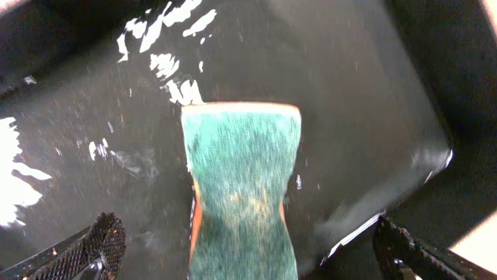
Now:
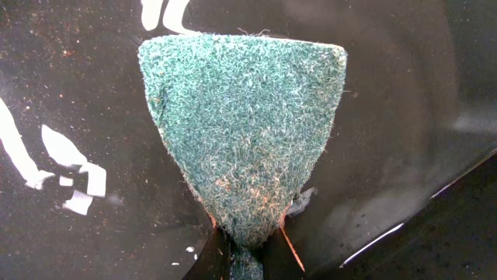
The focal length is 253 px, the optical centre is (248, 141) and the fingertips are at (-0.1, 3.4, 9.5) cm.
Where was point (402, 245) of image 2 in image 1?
[363, 248]
